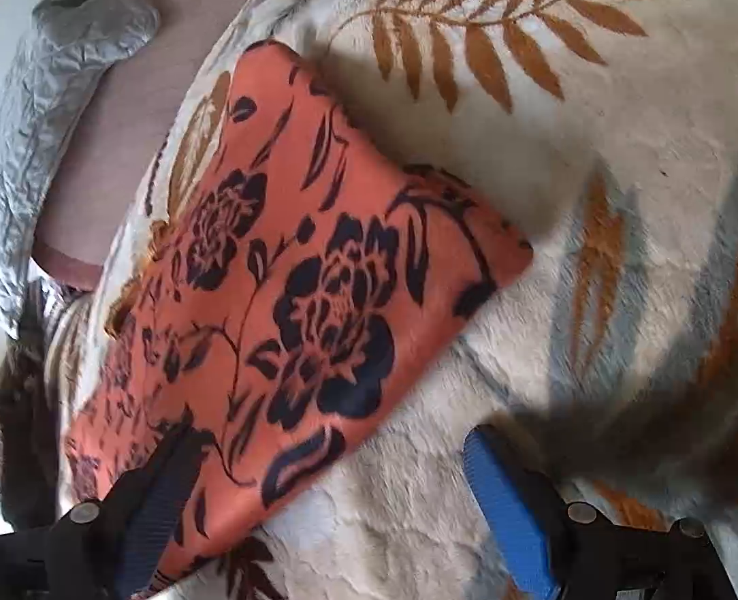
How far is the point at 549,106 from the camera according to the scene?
115 mm

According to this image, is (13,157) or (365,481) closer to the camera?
(365,481)

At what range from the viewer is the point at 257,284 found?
0.172 meters

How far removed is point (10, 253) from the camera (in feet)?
1.682

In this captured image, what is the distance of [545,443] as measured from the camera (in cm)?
10.0

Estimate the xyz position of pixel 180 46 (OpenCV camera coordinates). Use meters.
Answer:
(-0.266, -0.377, 0.487)

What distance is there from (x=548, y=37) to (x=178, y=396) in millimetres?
228

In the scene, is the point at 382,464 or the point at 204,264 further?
the point at 204,264

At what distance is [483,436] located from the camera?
104 millimetres

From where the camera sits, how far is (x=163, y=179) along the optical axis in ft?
1.427

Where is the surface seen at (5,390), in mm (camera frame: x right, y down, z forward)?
(-778, 192, 634)

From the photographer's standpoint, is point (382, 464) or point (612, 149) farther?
point (382, 464)

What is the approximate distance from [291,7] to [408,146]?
26.0cm

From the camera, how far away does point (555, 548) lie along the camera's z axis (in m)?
0.064

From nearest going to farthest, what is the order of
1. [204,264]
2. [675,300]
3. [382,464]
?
1. [675,300]
2. [382,464]
3. [204,264]

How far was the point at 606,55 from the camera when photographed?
0.329ft

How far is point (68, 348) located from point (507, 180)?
2.583 feet

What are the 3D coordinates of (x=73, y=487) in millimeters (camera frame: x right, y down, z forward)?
(-338, 218, 360)

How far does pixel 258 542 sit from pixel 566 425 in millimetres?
147

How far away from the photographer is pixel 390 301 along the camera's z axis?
114 mm

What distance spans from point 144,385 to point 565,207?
26.9 cm

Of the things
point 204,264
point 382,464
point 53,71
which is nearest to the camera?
point 382,464

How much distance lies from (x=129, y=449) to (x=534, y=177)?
0.300 meters
